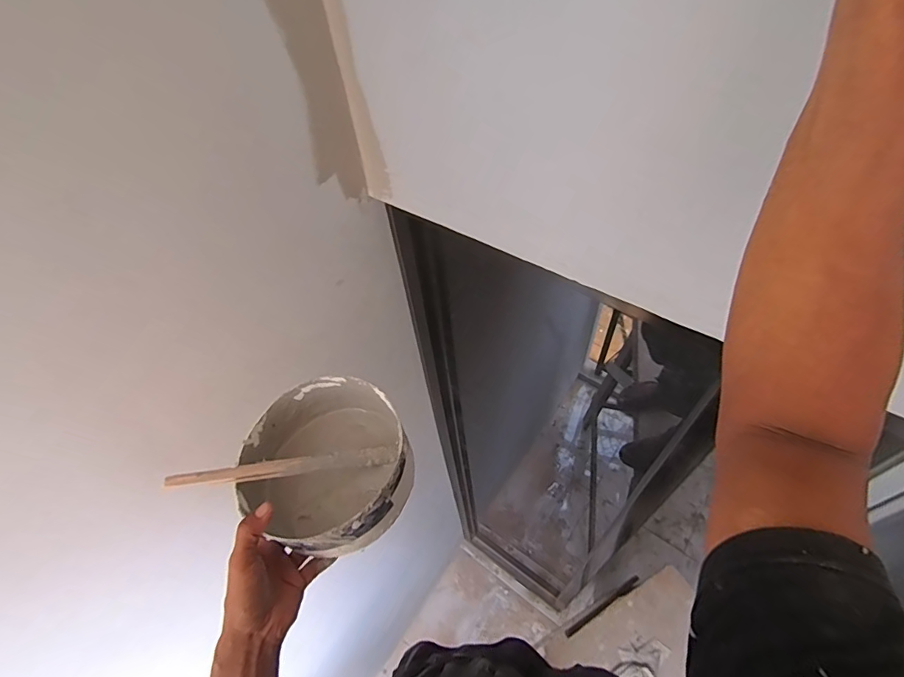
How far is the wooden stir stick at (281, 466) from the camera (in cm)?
49.5
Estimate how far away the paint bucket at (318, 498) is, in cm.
51.9
